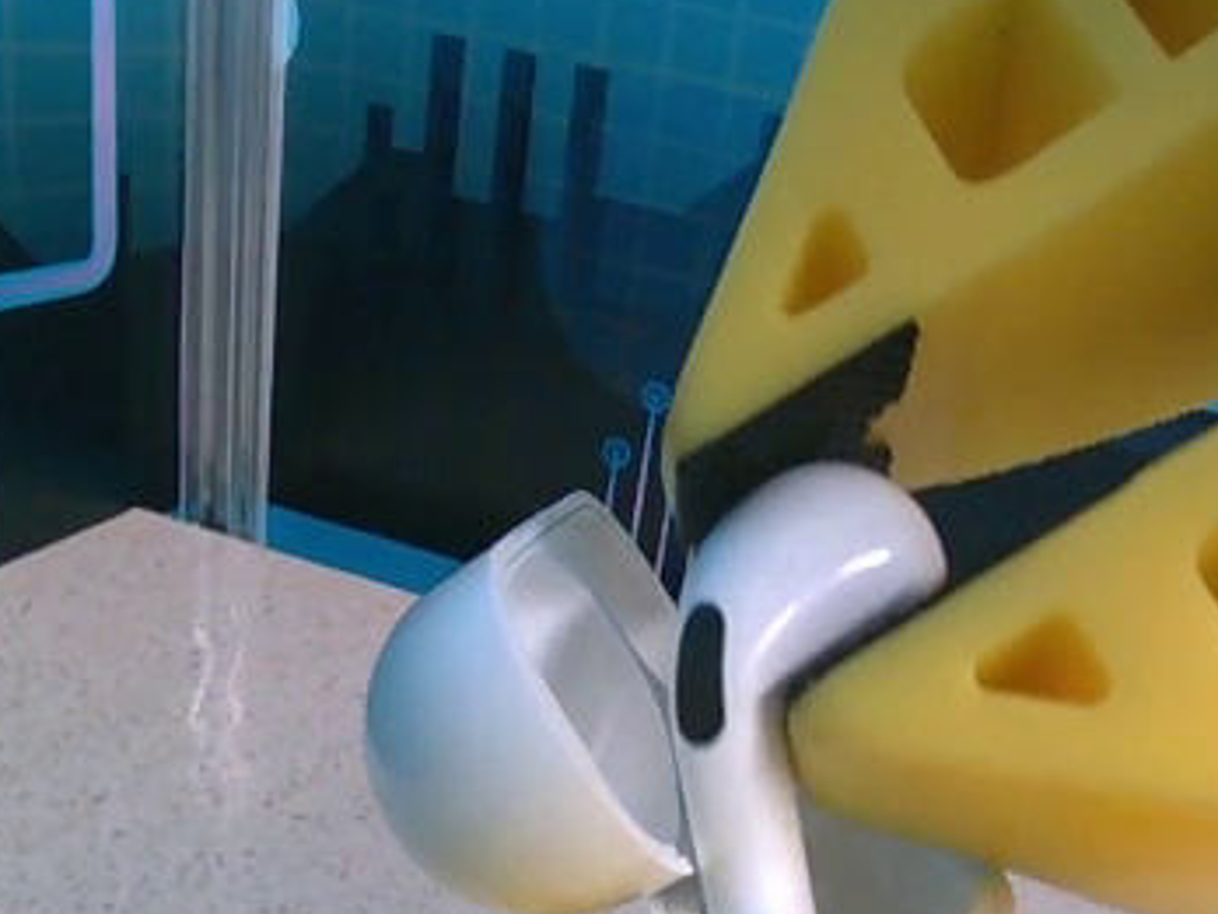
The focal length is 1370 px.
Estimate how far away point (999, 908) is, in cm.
7.8
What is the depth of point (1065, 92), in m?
0.08
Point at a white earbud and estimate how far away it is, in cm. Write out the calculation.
Location: (827, 555)
Opposite edges: (704, 899), (853, 465)
Span in pixels = √((853 − 704)² + (899 − 465)²) = 459 px
Physical span ≈ 2.6 cm
Distance = focal length × physical span / span in pixels = 1370 × 2.6 / 459 = 7.8 cm
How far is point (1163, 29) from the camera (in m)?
0.08
